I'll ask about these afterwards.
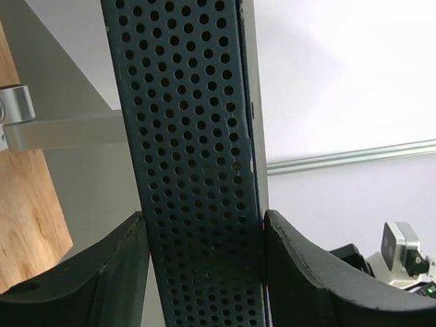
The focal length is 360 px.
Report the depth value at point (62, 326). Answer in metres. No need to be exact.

0.06

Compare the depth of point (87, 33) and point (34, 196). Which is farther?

point (87, 33)

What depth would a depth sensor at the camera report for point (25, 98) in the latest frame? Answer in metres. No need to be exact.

0.36

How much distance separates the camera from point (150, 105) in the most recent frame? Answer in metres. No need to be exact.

0.12

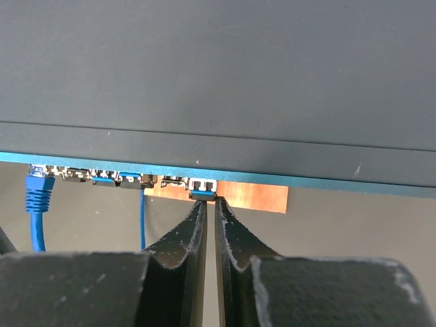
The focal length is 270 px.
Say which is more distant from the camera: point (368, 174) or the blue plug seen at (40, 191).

blue plug seen at (40, 191)

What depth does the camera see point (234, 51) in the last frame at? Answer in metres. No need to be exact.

0.13

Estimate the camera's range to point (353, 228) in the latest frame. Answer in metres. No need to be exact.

0.40

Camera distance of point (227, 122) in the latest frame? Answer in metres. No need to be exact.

0.13

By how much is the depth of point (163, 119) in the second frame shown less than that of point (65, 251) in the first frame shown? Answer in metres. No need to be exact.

0.37

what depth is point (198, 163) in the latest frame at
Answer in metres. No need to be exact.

0.13

